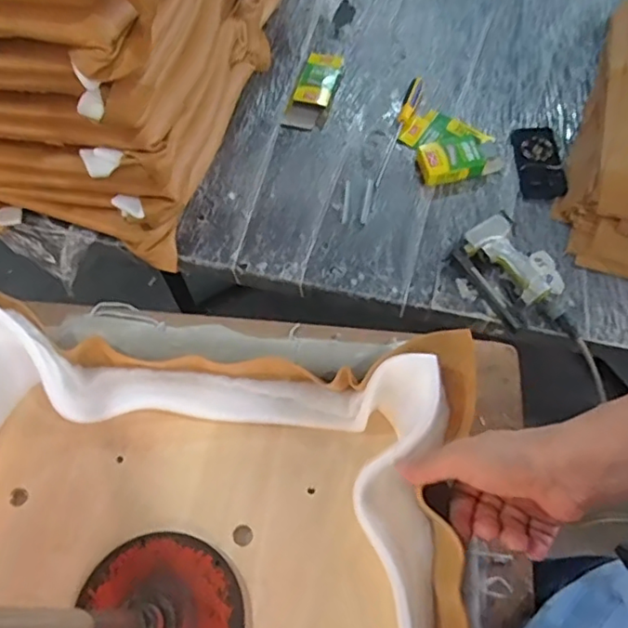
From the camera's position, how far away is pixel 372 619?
1.664ft

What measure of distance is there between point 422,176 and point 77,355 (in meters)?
0.763

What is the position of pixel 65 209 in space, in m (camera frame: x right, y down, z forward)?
(-0.451, -0.190, 1.058)

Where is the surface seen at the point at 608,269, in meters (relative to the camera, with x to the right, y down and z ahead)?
(0.522, -0.078, 1.062)

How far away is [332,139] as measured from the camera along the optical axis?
3.867ft

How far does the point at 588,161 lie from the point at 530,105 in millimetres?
207

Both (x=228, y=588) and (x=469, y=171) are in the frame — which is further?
(x=469, y=171)

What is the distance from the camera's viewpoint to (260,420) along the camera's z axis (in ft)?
1.958

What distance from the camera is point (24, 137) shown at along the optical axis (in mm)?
919

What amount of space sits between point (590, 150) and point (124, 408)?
3.017 feet

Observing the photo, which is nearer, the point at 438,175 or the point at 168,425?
the point at 168,425

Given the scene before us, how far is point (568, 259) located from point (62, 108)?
0.862 m

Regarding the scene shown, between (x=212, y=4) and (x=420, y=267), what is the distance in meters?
0.597

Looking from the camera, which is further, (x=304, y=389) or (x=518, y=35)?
(x=518, y=35)

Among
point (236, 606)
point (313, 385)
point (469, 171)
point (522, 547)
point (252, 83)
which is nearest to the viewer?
point (522, 547)

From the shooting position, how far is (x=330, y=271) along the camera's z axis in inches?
41.38

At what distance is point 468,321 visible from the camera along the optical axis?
1034 millimetres

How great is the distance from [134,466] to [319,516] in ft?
0.609

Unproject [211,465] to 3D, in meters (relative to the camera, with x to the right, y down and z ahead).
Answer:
(-0.101, 0.149, 0.580)

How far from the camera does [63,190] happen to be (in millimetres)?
1015

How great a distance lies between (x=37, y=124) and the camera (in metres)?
0.889

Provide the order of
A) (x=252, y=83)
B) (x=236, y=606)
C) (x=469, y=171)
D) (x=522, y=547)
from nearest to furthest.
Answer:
(x=522, y=547) < (x=236, y=606) < (x=469, y=171) < (x=252, y=83)

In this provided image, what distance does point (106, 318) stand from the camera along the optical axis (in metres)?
0.681
